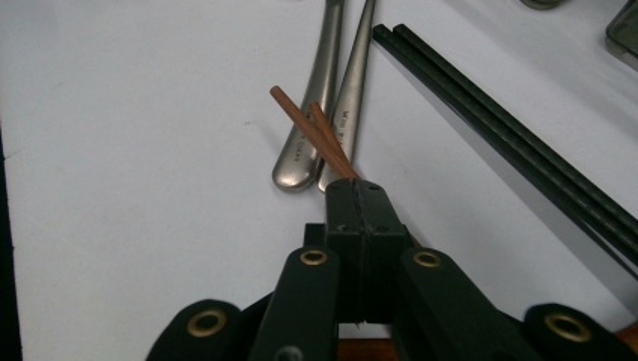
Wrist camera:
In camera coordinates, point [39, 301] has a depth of 0.118 meters.
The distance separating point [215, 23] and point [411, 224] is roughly 0.155 meters.
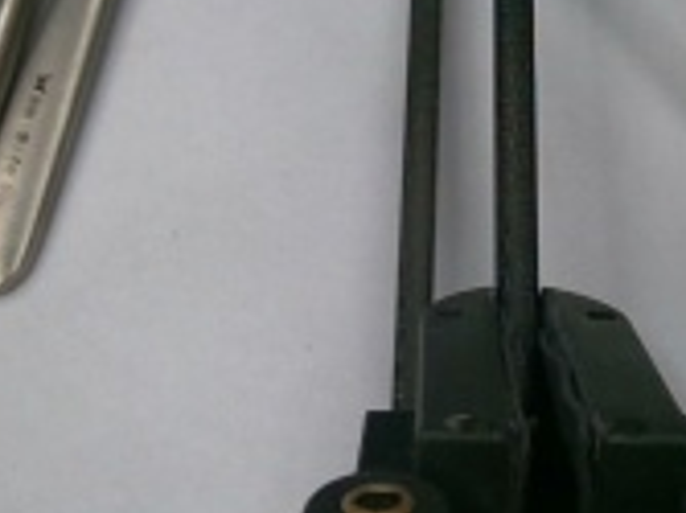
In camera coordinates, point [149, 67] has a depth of 0.157 meters.
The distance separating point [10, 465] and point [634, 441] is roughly 0.093 meters.
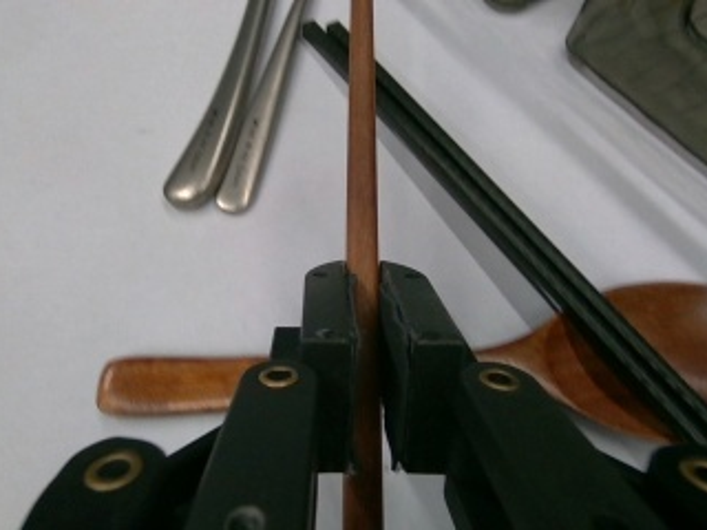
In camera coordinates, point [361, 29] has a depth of 0.140 meters.
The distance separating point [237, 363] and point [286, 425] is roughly 0.076 meters.
